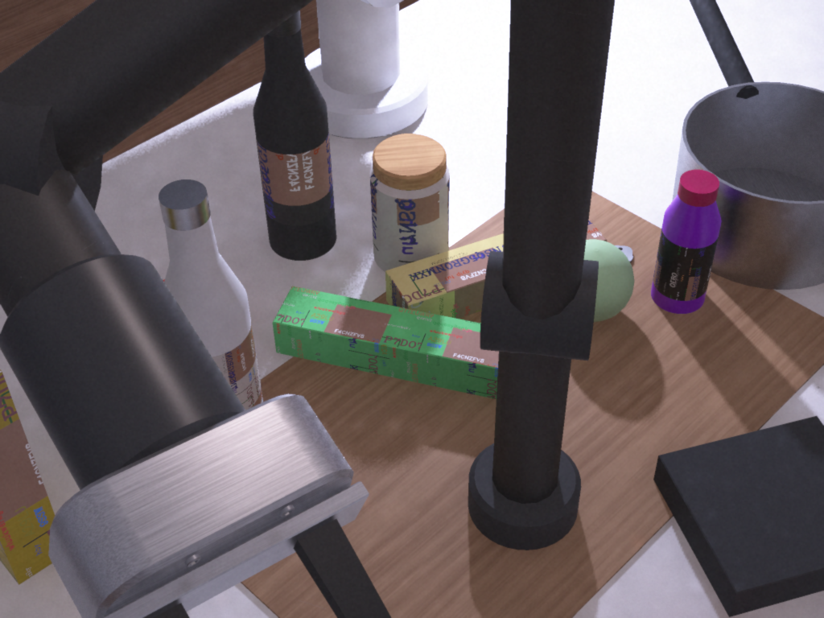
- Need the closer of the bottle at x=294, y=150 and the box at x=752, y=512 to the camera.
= box
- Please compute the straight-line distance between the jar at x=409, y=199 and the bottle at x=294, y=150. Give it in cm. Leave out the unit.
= 10.1
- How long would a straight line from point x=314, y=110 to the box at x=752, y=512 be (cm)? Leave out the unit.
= 45.0
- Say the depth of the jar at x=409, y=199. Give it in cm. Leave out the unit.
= 96.4
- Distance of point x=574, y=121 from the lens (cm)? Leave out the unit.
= 56.0
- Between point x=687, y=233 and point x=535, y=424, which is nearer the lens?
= point x=535, y=424
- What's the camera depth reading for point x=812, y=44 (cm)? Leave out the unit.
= 129.1
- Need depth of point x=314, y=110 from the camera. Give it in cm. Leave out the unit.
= 96.2
